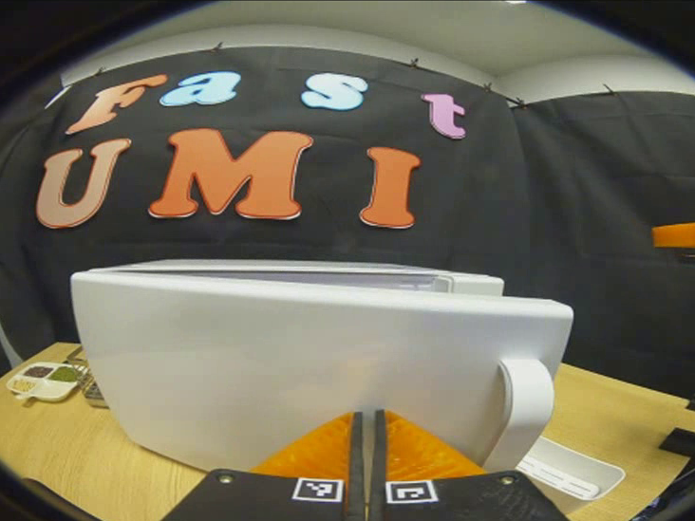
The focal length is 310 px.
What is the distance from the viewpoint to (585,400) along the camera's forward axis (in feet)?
1.108

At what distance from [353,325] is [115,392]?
0.664ft

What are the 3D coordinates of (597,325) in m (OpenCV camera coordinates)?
(0.758, 0.194, 0.672)

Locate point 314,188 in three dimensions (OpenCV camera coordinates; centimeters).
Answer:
(-8.7, -21.8, 78.3)

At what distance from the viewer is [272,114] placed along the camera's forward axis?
2.429 ft

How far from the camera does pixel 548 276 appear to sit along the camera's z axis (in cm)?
88.8

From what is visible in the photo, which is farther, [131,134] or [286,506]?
[131,134]

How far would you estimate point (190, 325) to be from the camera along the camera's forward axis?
5.60 inches

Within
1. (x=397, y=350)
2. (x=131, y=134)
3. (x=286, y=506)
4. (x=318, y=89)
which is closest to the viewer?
(x=286, y=506)

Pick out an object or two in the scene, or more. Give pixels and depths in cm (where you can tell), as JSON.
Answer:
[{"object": "condiment dish", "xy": [44, 380]}, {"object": "table", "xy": [68, 462]}, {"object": "flat white tray", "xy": [570, 470], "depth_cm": 17.0}, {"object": "microwave", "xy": [458, 281]}]

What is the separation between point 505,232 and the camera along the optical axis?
1029mm

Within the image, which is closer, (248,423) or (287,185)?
(248,423)

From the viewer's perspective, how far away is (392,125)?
0.864m

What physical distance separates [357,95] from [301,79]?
0.608ft

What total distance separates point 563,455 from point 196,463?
36.7 cm

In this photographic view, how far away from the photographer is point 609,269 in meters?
0.675

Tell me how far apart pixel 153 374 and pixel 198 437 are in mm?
62

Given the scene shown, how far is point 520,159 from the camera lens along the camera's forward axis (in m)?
1.079
